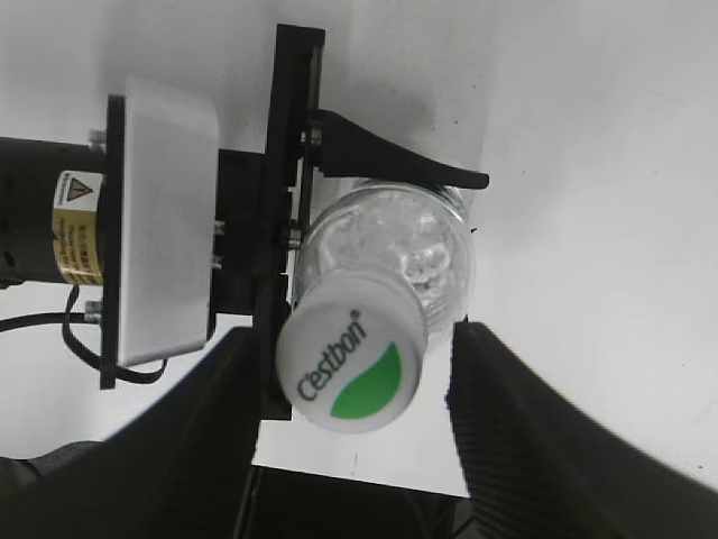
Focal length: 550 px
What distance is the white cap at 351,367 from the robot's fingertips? approx. 5 millimeters
